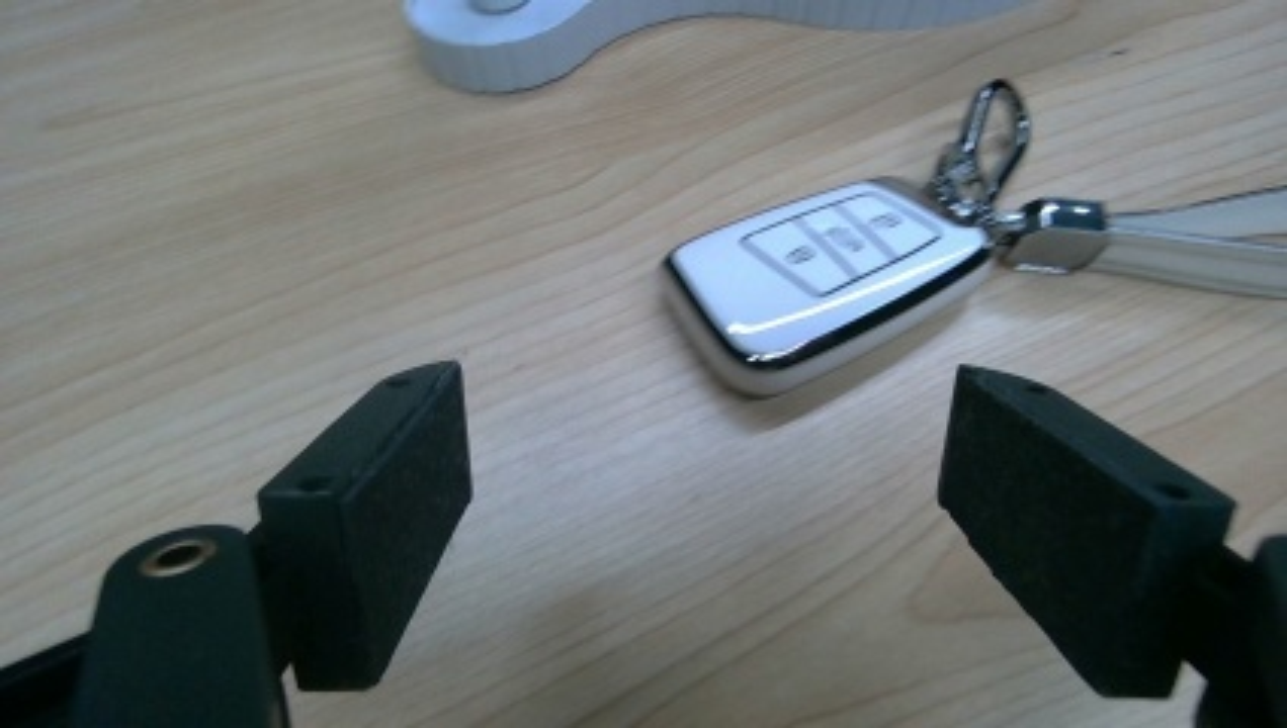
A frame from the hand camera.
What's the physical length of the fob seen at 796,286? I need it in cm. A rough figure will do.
6 centimetres
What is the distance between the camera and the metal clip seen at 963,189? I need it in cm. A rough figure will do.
16 centimetres
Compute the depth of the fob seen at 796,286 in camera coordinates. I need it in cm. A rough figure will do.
14 centimetres
